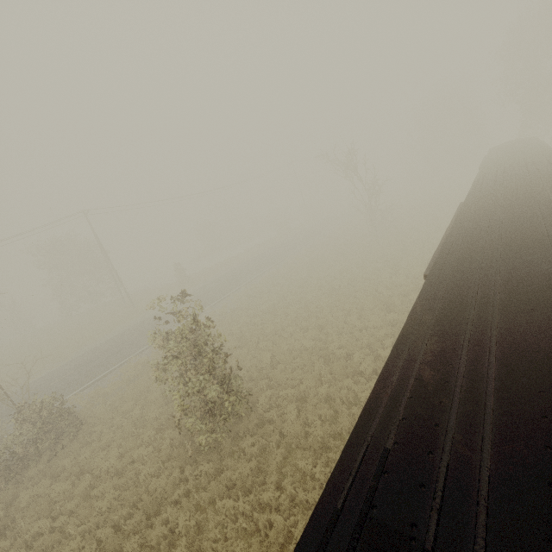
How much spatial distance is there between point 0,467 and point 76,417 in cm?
288

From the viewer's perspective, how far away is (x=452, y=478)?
2404 millimetres

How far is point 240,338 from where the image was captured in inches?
703

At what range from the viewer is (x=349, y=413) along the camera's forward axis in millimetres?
10070

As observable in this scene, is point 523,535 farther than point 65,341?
No

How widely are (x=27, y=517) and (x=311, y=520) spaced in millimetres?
13232

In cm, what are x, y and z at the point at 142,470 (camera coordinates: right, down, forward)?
(-484, 706, 1002)

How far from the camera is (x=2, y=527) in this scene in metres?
9.84

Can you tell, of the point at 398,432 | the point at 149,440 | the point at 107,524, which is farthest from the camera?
the point at 149,440

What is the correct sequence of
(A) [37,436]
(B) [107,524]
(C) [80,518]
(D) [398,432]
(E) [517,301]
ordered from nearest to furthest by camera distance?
(D) [398,432] < (E) [517,301] < (B) [107,524] < (C) [80,518] < (A) [37,436]

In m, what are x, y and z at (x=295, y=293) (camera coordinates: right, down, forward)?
(1.52, 1.39, 21.67)

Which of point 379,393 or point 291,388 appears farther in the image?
point 291,388

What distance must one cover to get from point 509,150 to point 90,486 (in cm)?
3165

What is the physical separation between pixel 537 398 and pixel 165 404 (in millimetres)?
14674

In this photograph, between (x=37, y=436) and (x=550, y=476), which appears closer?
(x=550, y=476)

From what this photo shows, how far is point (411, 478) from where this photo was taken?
2.54 m

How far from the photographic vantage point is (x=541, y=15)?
3062cm
